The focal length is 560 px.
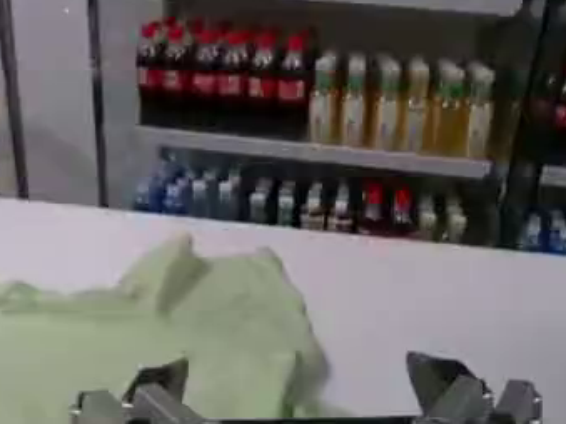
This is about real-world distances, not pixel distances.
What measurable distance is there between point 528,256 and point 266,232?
0.982 ft

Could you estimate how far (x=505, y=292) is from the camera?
0.532 m

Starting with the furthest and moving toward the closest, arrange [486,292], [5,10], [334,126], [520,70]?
[5,10] > [334,126] > [520,70] > [486,292]

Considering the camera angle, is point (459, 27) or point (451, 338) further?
point (459, 27)

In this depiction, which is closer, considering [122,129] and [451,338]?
[451,338]

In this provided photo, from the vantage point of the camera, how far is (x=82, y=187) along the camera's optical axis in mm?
2110

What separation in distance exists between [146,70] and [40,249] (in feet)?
2.928

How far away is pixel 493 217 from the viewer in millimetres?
1285

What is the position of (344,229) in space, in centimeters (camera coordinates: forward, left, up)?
(139.2, -15.5, -4.6)

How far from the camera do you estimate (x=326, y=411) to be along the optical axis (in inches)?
13.89

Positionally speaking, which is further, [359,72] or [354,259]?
[359,72]

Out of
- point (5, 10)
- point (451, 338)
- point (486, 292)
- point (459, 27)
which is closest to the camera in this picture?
point (451, 338)

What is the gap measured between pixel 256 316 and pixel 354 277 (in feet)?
0.421

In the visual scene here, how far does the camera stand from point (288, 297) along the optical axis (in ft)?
1.578

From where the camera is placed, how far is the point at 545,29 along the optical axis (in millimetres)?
1113

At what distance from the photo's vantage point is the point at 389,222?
1.386 meters

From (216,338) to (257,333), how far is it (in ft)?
0.108

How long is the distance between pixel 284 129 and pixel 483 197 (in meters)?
0.511

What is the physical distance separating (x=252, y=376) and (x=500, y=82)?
114.4 cm

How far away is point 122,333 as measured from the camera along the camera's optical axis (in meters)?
0.421

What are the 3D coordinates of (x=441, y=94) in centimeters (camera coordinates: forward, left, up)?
(129.3, -36.6, 26.9)

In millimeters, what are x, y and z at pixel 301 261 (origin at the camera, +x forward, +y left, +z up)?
(566, -19, -51)

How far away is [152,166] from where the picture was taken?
1569 mm
